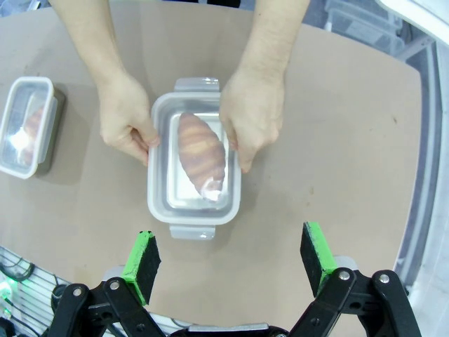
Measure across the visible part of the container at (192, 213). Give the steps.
Actual size ≈ 25.9 cm
Opposite edges: (192, 238), (197, 78)
Apparent size = sqrt((197 - 192)^2 + (238 - 78)^2) = 160 px
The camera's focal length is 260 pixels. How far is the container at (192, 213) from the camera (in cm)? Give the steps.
Distance = focal length * actual size / apparent size = 260 * 25.9 / 160 = 42.1 cm
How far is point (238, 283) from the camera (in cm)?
41.5
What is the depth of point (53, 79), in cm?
42.2
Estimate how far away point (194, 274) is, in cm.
41.6
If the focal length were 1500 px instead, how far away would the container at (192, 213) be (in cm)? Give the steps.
Distance = focal length * actual size / apparent size = 1500 * 25.9 / 160 = 242.8 cm
